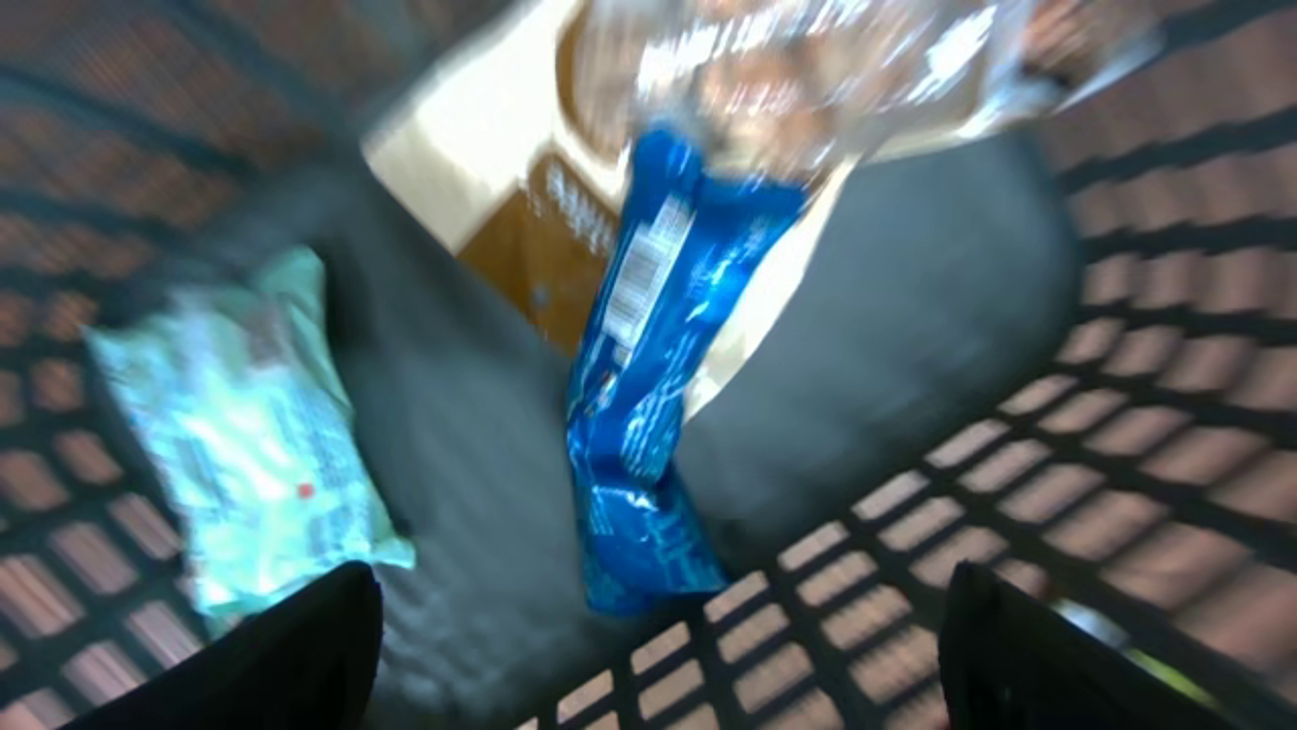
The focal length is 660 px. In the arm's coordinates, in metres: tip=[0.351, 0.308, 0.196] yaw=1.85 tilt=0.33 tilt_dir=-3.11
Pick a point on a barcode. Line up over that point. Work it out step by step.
Barcode: at (659, 240)
Where the gripper would land: (614, 410)
Gap right in the picture ≈ 0.015 m
Gap up in the picture ≈ 0.058 m
Picture right, in the arm's axes = (cos(yaw), sin(yaw)) = (cos(1.85), sin(1.85)) = (-0.276, 0.961)
Picture up, in the arm's axes = (-sin(yaw), cos(yaw)) = (-0.961, -0.276)
Move = gap right × picture right + gap up × picture up = 0.015 × (-0.276, 0.961) + 0.058 × (-0.961, -0.276) = (-0.060, -0.002) m
Target = tip + move = (0.351, 0.308) + (-0.060, -0.002) = (0.291, 0.306) m
Distance to move = √((-0.060)² + (-0.002)²) = 0.060 m
Lined up to begin with (within 0.02 m)? 0.060 ≥ 0.02, so no
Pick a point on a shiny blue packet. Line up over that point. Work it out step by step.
Shiny blue packet: at (704, 224)
Where the gripper would land: (614, 410)
Gap right in the picture ≈ 0.029 m
Gap up in the picture ≈ 0.064 m
Picture right, in the arm's axes = (cos(yaw), sin(yaw)) = (cos(1.85), sin(1.85)) = (-0.276, 0.961)
Picture up, in the arm's axes = (-sin(yaw), cos(yaw)) = (-0.961, -0.276)
Move = gap right × picture right + gap up × picture up = 0.029 × (-0.276, 0.961) + 0.064 × (-0.961, -0.276) = (-0.070, 0.010) m
Target = tip + move = (0.351, 0.308) + (-0.070, 0.010) = (0.281, 0.318) m
Distance to move = √((-0.070)² + 0.010²) = 0.071 m
Lined up to begin with (within 0.02 m)? 0.071 ≥ 0.02, so no
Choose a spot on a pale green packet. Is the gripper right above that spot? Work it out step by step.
Pale green packet: at (217, 372)
Where the gripper would land: (614, 410)
Gap right in the picture ≈ -0.138 m
Gap up in the picture ≈ 0.012 m
Picture right, in the arm's axes = (cos(yaw), sin(yaw)) = (cos(1.85), sin(1.85)) = (-0.276, 0.961)
Picture up, in the arm's axes = (-sin(yaw), cos(yaw)) = (-0.961, -0.276)
Move = gap right × picture right + gap up × picture up = -0.138 × (-0.276, 0.961) + 0.012 × (-0.961, -0.276) = (0.027, -0.136) m
Target = tip + move = (0.351, 0.308) + (0.027, -0.136) = (0.378, 0.172) m
Distance to move = √(0.027² + (-0.136)²) = 0.139 m
Lined up (within 0.02 m)? 0.139 ≥ 0.02, so no
